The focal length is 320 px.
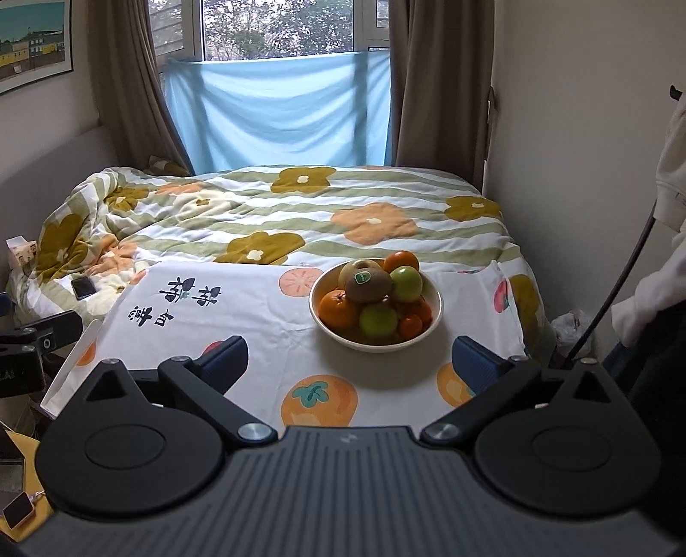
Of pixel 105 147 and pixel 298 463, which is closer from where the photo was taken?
pixel 298 463

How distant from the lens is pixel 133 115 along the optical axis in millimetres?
1428

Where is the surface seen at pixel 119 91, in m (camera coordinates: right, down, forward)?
(-1.305, -0.991, 1.289)

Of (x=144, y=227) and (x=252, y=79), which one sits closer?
(x=144, y=227)

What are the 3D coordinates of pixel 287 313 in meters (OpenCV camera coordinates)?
(-0.093, 0.079, 0.488)

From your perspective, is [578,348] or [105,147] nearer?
[578,348]

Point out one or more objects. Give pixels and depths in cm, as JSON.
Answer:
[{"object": "tabletop", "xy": [266, 339], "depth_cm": 44.4}, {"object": "bowl", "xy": [429, 330], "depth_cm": 40.9}, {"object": "phone", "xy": [84, 287], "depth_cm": 79.3}, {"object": "kiwi", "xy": [369, 285], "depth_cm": 41.7}, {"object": "bed", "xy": [300, 210], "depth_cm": 115.0}, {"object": "orange", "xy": [339, 309], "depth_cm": 42.6}]

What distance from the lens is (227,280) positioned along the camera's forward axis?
55.3 cm

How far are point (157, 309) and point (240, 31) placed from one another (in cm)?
159.3

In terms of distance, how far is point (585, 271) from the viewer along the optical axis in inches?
30.25

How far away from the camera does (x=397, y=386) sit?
1.246 ft

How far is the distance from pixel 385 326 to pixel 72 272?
1.125m

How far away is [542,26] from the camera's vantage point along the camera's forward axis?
2.478 ft

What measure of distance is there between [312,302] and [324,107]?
4.719 ft

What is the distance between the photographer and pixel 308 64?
1.443 metres

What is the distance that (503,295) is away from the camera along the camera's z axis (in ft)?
1.544

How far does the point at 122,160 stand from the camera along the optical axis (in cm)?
151.8

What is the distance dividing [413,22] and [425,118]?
493mm
